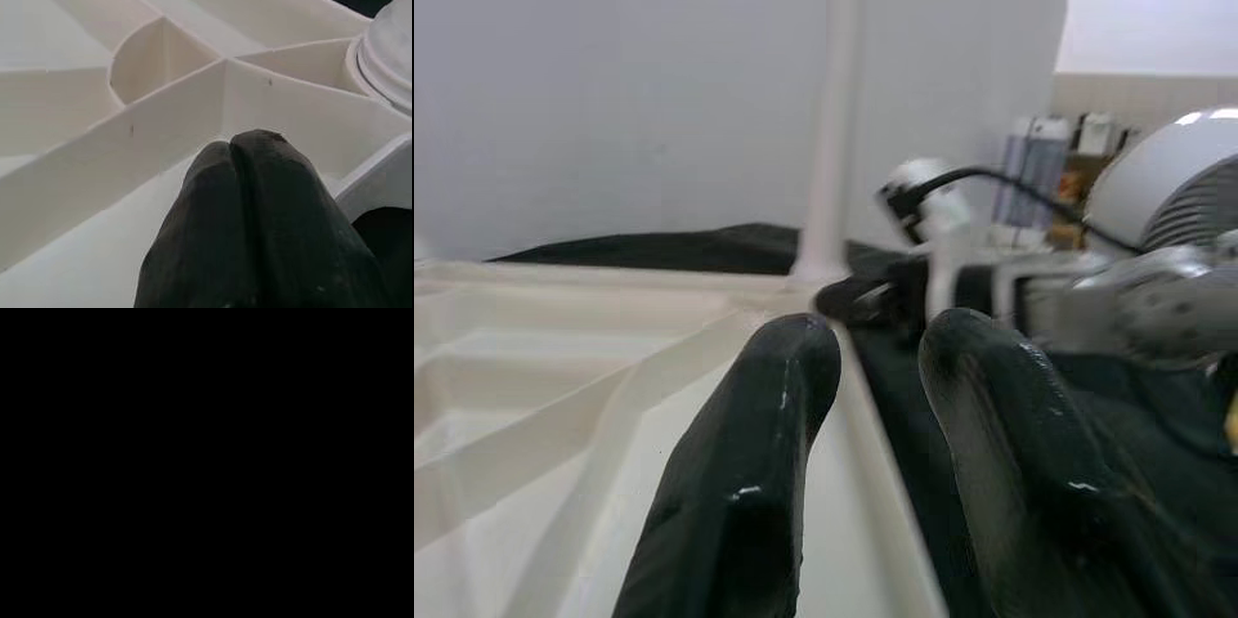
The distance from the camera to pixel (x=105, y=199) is 6.1 inches.
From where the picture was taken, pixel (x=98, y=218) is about 6.2 inches away.
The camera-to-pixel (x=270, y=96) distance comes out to 6.1 inches.
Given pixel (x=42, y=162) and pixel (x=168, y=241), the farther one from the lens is pixel (x=42, y=162).
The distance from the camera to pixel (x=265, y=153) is 3.1 inches.
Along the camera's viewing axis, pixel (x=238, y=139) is 3.4 inches out.
